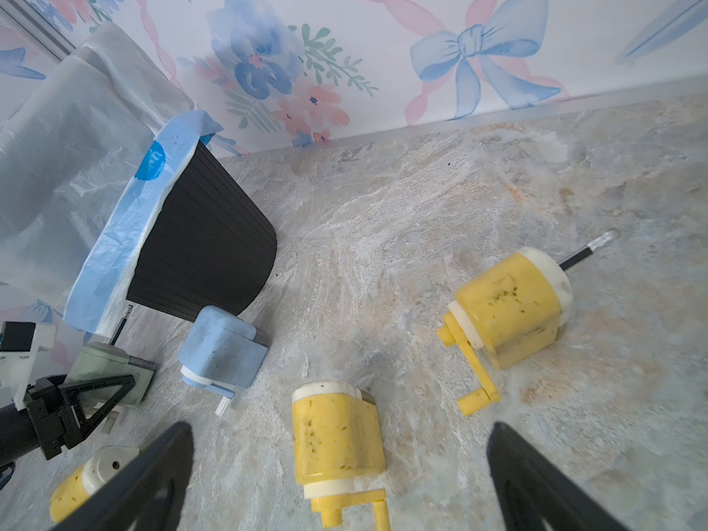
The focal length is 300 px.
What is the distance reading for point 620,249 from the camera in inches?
10.19

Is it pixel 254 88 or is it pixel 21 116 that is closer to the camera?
pixel 21 116

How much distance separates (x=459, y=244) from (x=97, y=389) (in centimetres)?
47.4

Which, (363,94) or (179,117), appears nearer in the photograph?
(179,117)

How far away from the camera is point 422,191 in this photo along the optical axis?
0.379 metres

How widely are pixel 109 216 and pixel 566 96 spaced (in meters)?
0.490

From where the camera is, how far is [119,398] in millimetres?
393

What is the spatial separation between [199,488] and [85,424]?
160 millimetres

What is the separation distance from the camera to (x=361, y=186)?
432 mm

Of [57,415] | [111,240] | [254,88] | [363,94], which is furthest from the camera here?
[254,88]

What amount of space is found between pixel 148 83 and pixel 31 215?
130 mm

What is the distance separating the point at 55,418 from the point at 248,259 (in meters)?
0.264

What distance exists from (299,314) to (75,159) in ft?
0.809

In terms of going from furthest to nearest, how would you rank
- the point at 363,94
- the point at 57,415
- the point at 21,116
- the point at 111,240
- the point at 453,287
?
1. the point at 363,94
2. the point at 57,415
3. the point at 453,287
4. the point at 111,240
5. the point at 21,116

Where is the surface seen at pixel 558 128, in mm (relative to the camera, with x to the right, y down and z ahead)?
(221, -139, 337)

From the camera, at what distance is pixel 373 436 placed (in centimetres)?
25.7

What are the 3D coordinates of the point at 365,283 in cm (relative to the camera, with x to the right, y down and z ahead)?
(1.2, 1.9, 35.4)

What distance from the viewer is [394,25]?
14.41 inches

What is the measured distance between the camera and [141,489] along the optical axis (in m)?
0.070

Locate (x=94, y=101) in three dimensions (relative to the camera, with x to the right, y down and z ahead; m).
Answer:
(-0.190, -0.112, 0.216)

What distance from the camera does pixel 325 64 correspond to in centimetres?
43.4

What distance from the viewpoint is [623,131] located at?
11.96 inches

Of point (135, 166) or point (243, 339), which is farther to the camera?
point (243, 339)
